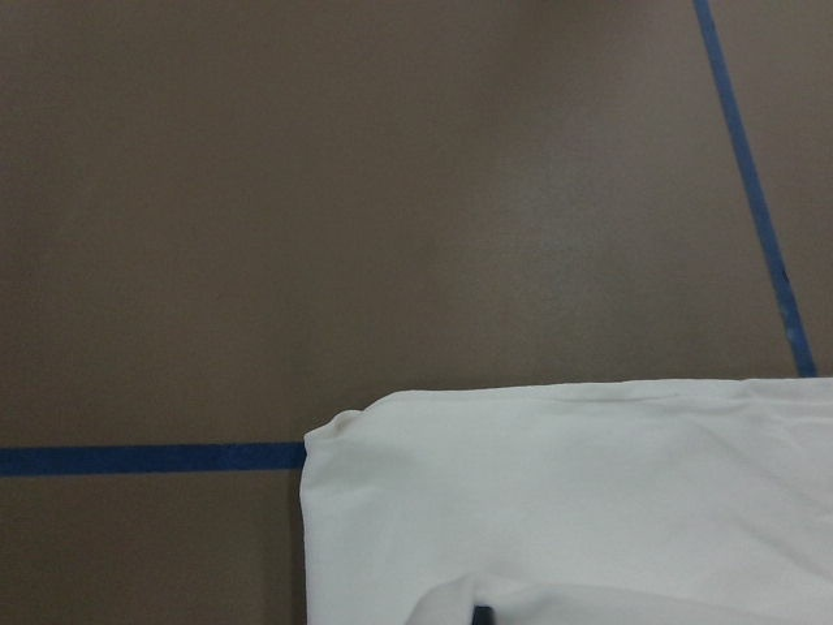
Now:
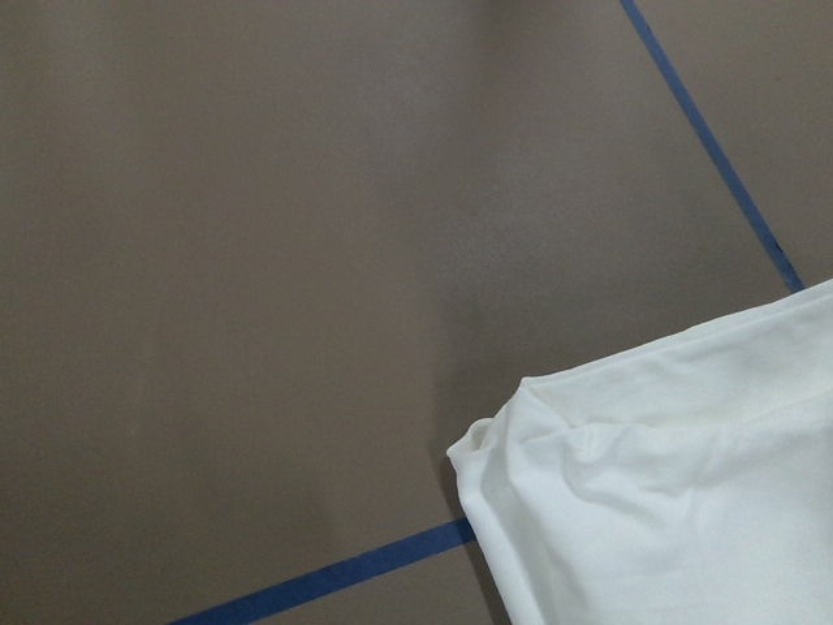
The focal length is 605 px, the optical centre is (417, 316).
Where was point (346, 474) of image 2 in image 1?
[236, 383]
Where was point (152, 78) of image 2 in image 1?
out of view
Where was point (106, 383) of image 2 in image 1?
out of view
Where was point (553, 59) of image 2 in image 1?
out of view
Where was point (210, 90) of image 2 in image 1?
out of view
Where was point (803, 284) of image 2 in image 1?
out of view
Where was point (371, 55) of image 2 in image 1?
out of view
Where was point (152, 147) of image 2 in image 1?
out of view
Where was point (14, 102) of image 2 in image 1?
out of view
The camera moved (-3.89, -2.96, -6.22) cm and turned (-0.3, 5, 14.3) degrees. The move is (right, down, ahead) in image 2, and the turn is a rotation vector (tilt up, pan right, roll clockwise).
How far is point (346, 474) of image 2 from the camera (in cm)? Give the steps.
Same point in image 1: (236, 383)
Lens distortion: small
Without the rotation = (236, 383) rotated by (0.3, -5, -14.3) degrees = (200, 432)
Disparity in x = 200 - 346 = -146 px
Pixels from centre = 200 - 417 = -217 px
Depth = (focal length * move right - pixels from centre * move ahead) / disparity = (605 * (-3.89) - (-217) * (-6.22)) / (-146) = (-2353.45 - 1349.74) / (-146) = -3703.19 / (-146) = 25.4 cm
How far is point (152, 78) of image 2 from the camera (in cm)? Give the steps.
Same point in image 1: out of view, so can't triangulate
Depth ≈ 31.3 cm
